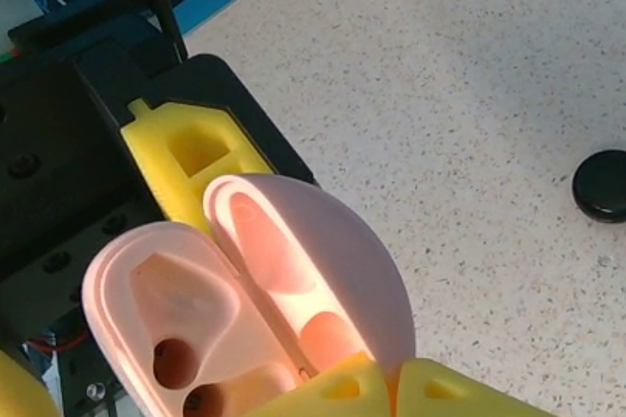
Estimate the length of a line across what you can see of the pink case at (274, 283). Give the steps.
Actual span ≈ 5.0 cm
Edge pixels: (99, 345), (383, 245)
Span in the image = √((383 - 99)² + (345 - 245)²) = 301 px
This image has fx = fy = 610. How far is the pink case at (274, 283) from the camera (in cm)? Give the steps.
Depth = focal length × actual span / span in the image = 610 × 5.0 / 301 = 10.1 cm
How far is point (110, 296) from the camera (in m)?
0.099
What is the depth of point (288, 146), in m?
0.125
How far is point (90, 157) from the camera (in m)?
0.142
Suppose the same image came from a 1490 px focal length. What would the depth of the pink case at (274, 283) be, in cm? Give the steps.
Depth = focal length × actual span / span in the image = 1490 × 5.0 / 301 = 24.8 cm
